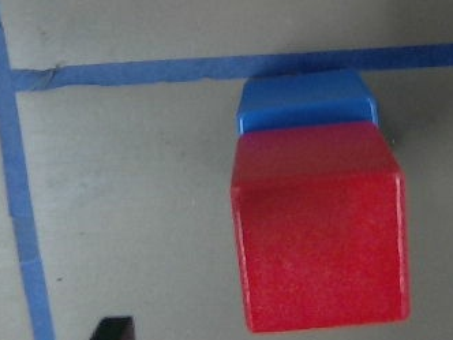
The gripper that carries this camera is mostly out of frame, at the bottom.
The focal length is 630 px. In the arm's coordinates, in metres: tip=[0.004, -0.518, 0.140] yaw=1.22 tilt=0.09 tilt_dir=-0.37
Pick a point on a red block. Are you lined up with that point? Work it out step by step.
Red block: at (318, 190)
Spot straight below the gripper: (319, 283)
Error right in the picture: about 0.000 m
Error up in the picture: about 0.029 m
Picture right, in the arm's axes = (cos(yaw), sin(yaw)) = (cos(1.22), sin(1.22)) = (0.344, 0.939)
Picture up, in the arm's axes = (-sin(yaw), cos(yaw)) = (-0.939, 0.344)
Move = error right * picture right + error up * picture up = 0.000 * (0.344, 0.939) + 0.029 * (-0.939, 0.344) = (-0.027, 0.010) m
Target = tip + move = (0.004, -0.518) + (-0.027, 0.010) = (-0.023, -0.508) m
Distance to move = sqrt((-0.027)^2 + 0.010^2) = 0.029 m
Lined up (within 0.02 m)? 0.029 >= 0.02, so no
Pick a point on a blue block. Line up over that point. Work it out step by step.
Blue block: at (330, 97)
Spot straight below the gripper: (319, 283)
Error right in the picture: about 0.008 m
Error up in the picture: about 0.045 m
Picture right, in the arm's axes = (cos(yaw), sin(yaw)) = (cos(1.22), sin(1.22)) = (0.344, 0.939)
Picture up, in the arm's axes = (-sin(yaw), cos(yaw)) = (-0.939, 0.344)
Move = error right * picture right + error up * picture up = 0.008 * (0.344, 0.939) + 0.045 * (-0.939, 0.344) = (-0.040, 0.023) m
Target = tip + move = (0.004, -0.518) + (-0.040, 0.023) = (-0.036, -0.495) m
Distance to move = sqrt((-0.040)^2 + 0.023^2) = 0.046 m
Already lined up (within 0.02 m)? 0.046 >= 0.02, so no
